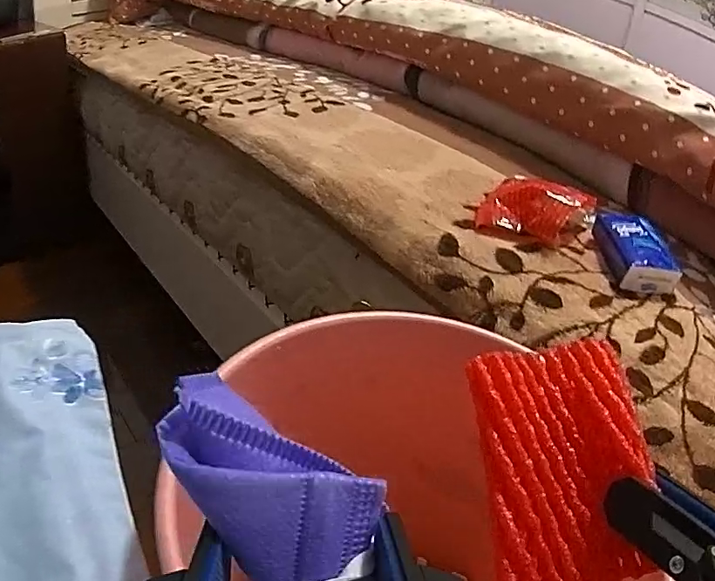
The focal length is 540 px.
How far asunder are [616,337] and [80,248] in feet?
3.99

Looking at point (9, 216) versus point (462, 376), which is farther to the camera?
point (9, 216)

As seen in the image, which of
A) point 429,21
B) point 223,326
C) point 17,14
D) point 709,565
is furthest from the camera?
point 17,14

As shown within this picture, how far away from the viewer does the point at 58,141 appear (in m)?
1.05

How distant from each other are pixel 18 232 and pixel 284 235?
87.0cm

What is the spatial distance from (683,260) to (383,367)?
352 millimetres

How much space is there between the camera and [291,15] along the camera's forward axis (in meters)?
0.85

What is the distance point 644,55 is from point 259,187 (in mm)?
2423

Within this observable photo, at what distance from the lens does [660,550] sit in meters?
0.12

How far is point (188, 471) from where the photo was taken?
101 mm

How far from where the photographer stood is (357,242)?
1.543 feet

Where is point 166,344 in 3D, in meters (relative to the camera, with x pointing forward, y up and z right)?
(0.974, -0.095, -0.363)

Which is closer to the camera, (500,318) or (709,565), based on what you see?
(709,565)

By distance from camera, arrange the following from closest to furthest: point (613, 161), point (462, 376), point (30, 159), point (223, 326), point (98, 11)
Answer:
1. point (462, 376)
2. point (613, 161)
3. point (223, 326)
4. point (30, 159)
5. point (98, 11)

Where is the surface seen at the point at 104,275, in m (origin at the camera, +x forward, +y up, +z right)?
(1.124, 0.051, -0.568)

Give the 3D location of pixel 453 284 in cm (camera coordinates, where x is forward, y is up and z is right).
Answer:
(40.0, 0.5, 7.2)

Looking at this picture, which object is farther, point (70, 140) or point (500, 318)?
point (70, 140)

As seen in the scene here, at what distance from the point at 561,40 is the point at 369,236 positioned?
34.0 cm

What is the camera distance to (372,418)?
30.2 centimetres

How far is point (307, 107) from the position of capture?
2.110 ft

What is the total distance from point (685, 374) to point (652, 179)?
24.4cm

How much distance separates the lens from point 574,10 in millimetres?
2362

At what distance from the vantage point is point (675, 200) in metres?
0.46
